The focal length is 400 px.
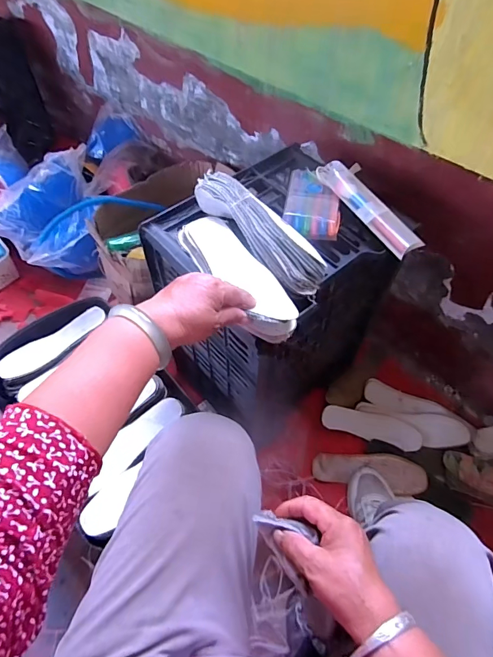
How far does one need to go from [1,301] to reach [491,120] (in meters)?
1.171

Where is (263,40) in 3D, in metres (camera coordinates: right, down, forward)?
(0.031, -0.536, 0.736)

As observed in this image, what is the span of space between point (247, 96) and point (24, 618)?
2.967ft

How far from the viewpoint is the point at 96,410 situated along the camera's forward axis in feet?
1.114

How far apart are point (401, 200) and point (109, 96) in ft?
3.071

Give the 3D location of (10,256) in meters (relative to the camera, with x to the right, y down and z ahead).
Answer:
(-0.642, -0.197, 1.090)

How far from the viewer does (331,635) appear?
1.266 ft

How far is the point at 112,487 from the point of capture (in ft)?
2.135

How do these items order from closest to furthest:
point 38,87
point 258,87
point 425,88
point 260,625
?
point 425,88 → point 260,625 → point 258,87 → point 38,87

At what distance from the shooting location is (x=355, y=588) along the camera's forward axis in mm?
329

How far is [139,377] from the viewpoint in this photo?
370mm

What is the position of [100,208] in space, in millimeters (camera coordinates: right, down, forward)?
(-349, -289, 958)

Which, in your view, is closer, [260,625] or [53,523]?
[53,523]

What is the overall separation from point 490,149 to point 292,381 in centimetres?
50.2

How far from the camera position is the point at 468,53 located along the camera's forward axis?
0.543 meters

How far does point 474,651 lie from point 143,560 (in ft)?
0.973

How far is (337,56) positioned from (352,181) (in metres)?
0.232

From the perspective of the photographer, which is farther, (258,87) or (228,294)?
(258,87)

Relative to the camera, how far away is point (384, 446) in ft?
2.889

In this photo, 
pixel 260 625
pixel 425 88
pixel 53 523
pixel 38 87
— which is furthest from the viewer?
pixel 38 87

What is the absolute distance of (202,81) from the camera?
892 millimetres

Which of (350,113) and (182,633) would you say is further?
(350,113)

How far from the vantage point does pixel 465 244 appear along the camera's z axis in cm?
72.5
